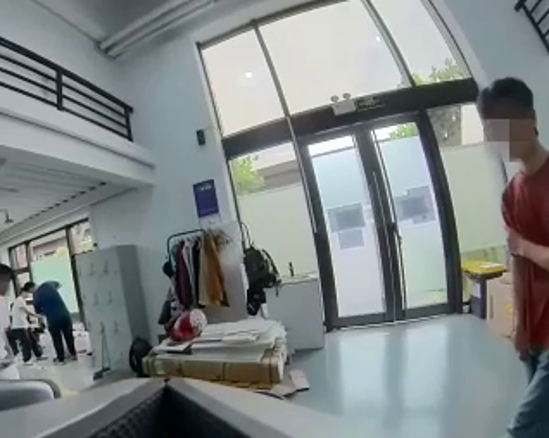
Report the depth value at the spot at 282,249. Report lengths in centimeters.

About 338.4cm from the camera.

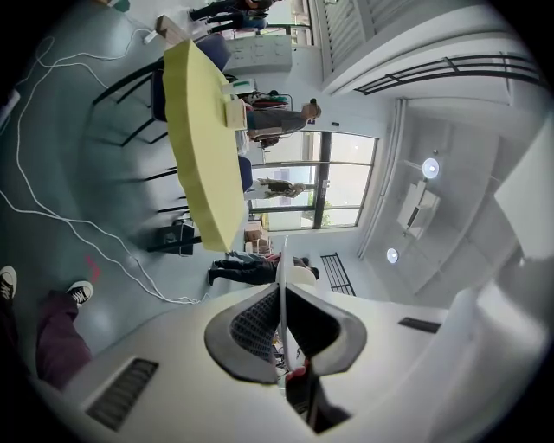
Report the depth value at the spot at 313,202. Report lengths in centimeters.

About 451.2cm from the camera.

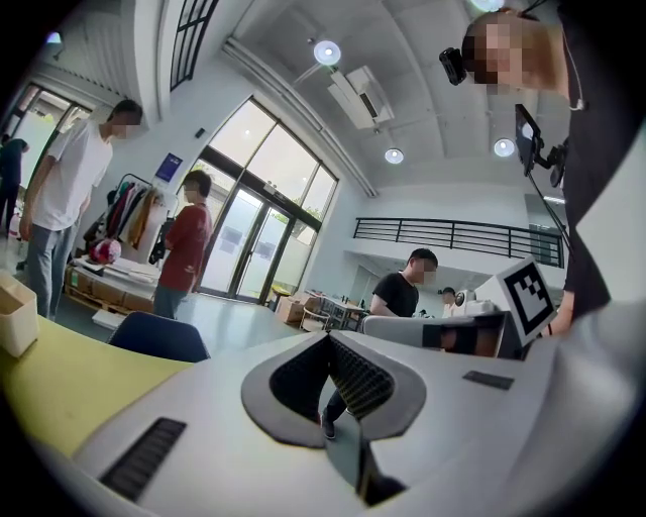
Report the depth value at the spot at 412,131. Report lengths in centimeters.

About 330.7cm from the camera.

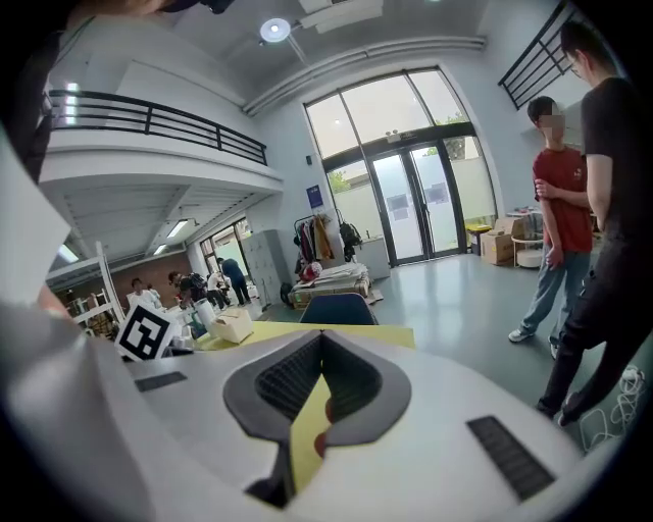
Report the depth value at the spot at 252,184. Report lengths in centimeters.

About 253.0cm from the camera.

